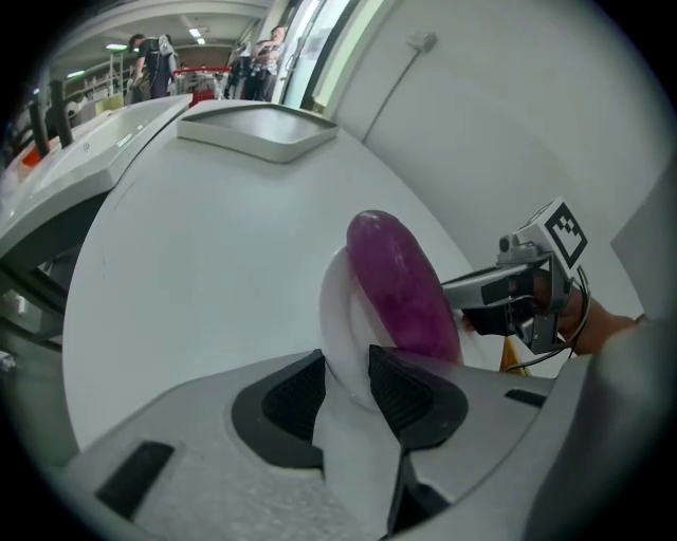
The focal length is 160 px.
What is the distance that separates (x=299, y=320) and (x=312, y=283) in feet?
0.11

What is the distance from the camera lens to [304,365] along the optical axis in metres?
0.08

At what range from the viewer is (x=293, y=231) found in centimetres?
15.9

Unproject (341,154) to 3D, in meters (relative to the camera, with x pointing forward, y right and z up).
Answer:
(0.335, -0.003, 0.274)

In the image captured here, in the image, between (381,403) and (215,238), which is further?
(215,238)

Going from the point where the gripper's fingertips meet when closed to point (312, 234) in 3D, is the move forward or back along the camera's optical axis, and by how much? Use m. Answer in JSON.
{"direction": "forward", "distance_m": 0.058}

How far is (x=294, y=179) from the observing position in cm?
20.9

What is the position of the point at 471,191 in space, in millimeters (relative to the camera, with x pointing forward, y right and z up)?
(400, 411, 248)

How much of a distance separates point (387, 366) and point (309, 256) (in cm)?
11.4

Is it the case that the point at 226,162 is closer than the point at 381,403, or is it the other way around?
the point at 381,403

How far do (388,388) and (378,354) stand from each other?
23mm

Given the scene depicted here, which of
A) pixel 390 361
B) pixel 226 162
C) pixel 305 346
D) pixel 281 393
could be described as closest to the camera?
pixel 281 393

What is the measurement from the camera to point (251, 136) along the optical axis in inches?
6.90

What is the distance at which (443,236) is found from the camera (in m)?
0.33

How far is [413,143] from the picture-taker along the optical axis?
474 millimetres

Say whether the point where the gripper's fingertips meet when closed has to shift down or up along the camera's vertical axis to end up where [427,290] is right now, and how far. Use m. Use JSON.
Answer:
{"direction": "up", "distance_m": 0.040}

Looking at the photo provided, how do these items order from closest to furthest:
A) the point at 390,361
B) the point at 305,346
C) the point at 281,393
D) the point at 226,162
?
the point at 281,393 → the point at 390,361 → the point at 305,346 → the point at 226,162

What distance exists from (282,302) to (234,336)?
43mm

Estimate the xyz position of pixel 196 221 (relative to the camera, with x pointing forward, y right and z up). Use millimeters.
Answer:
(119, -141, 46)

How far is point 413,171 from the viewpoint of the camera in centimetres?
51.6

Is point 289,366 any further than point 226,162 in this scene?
No

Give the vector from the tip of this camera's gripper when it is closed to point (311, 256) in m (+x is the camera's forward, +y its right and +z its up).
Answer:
(0.043, -0.038, 0.066)

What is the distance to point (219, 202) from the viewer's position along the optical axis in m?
0.14

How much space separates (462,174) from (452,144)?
0.11 m

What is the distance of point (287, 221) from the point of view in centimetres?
16.3

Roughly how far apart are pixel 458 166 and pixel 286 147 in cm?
52.8

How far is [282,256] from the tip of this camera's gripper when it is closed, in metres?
0.10
